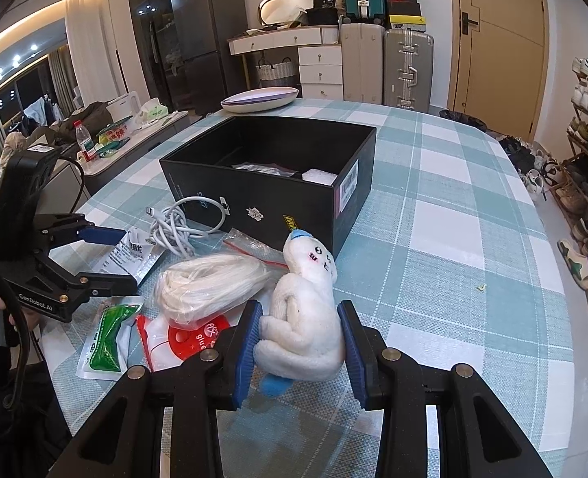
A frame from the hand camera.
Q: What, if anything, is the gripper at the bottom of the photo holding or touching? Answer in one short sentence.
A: It has a white plush toy between its blue-padded fingers.
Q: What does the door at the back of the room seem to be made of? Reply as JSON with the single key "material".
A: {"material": "wood"}
Q: Quick one: depth of the spot at pixel x=242, y=424 in m?
A: 0.115 m
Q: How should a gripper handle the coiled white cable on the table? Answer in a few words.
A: Grasp the coil gently, avoiding snags.
Q: What's the depth of the white oval dish at pixel x=260, y=97 in this frame in m?
A: 0.474 m
